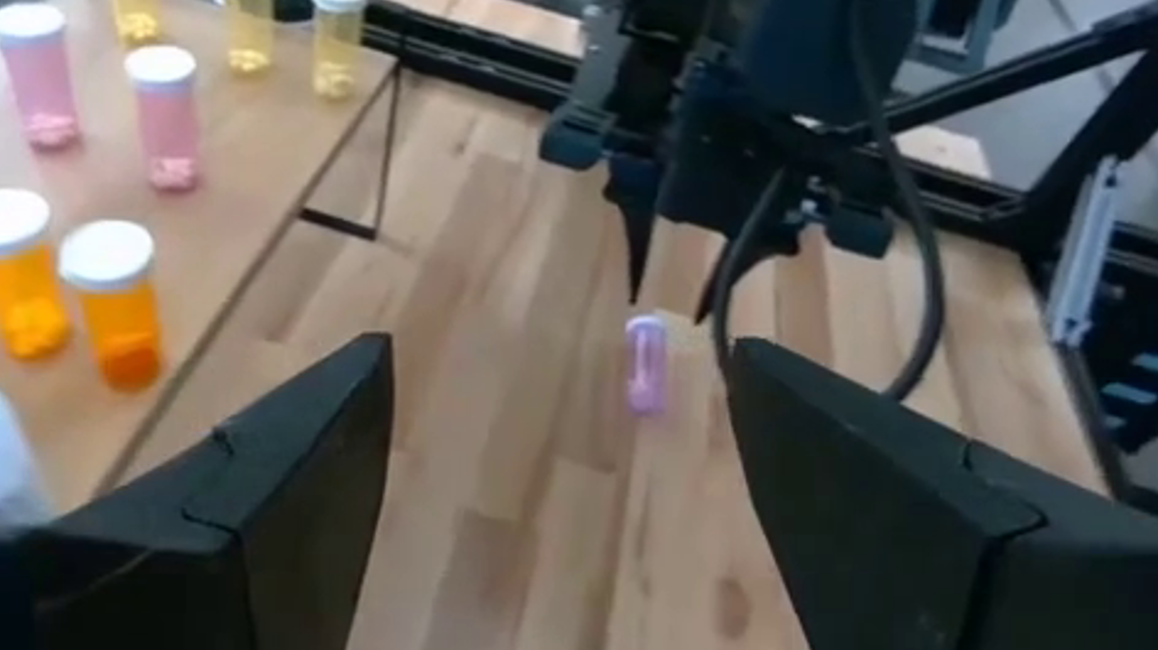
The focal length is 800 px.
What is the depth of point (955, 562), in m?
0.063
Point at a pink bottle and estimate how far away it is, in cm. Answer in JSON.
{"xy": [28, 23], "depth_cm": 33.2}
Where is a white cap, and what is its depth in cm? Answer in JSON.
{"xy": [104, 253], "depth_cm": 25.0}
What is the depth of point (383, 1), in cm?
78.9
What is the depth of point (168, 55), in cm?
33.3
